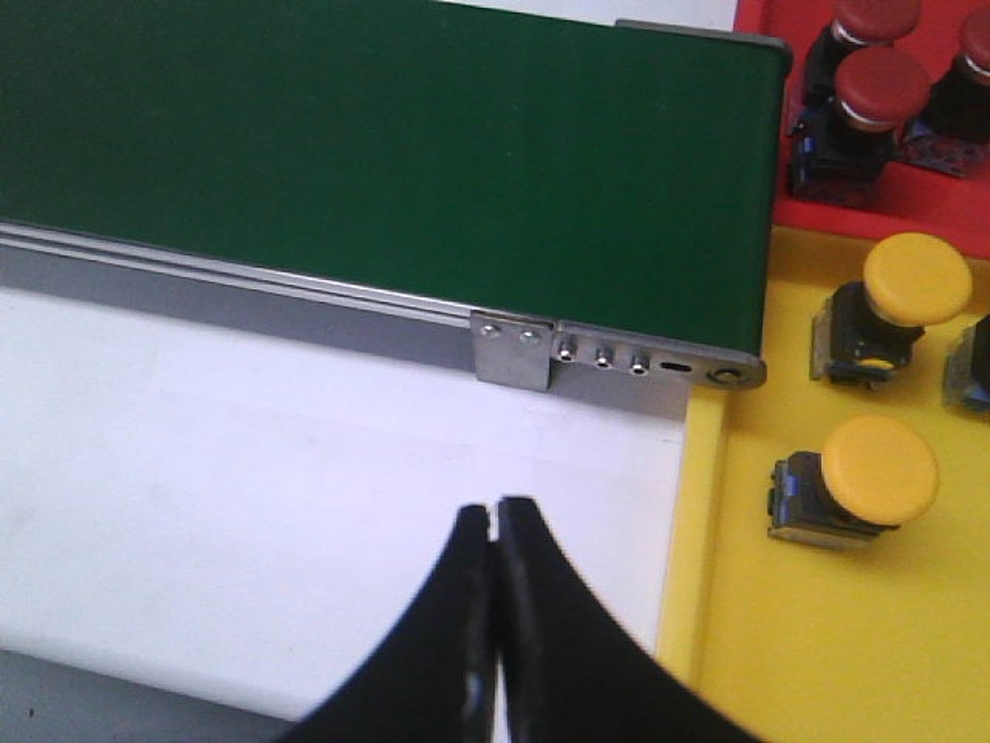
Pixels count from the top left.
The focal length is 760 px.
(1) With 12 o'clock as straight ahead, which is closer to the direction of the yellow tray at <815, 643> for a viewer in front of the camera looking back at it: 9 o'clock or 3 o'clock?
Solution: 9 o'clock
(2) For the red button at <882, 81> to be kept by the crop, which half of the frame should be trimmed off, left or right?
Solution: left
